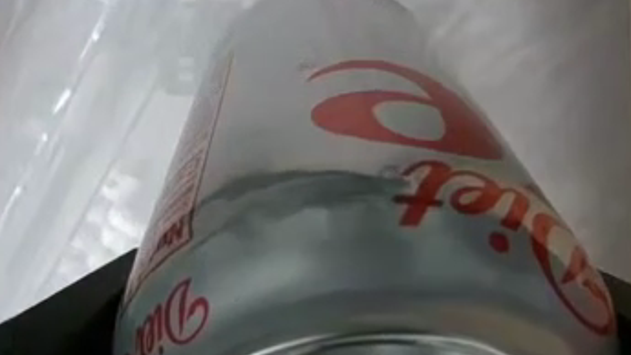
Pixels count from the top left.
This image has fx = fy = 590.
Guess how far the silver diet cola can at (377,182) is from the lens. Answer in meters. about 0.070 meters
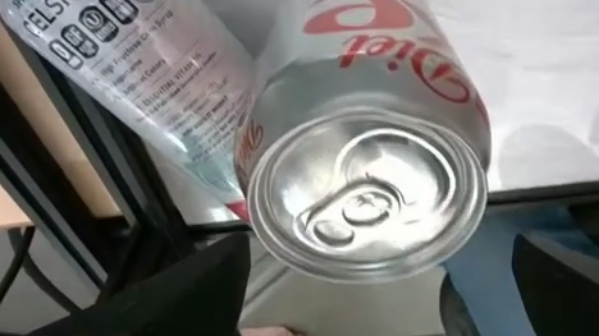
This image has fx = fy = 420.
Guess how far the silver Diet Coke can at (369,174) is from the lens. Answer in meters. about 0.084 meters
